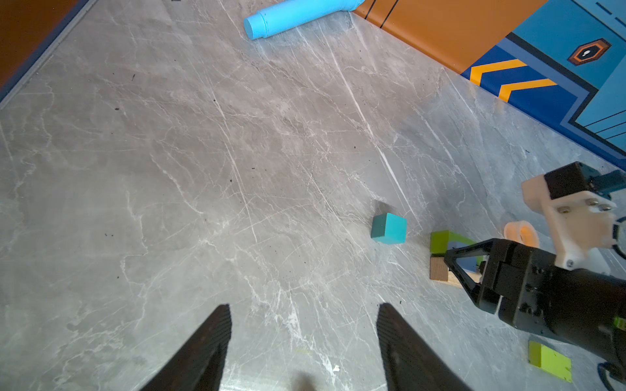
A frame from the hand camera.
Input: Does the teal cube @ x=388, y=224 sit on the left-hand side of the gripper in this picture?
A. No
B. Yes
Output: A.
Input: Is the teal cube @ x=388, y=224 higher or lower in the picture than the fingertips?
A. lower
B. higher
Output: B.
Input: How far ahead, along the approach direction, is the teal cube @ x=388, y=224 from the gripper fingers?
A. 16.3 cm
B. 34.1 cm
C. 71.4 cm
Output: A.
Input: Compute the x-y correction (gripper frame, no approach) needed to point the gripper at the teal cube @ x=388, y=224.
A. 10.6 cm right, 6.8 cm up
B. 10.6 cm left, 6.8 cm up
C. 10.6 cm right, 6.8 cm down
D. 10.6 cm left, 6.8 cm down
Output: C.
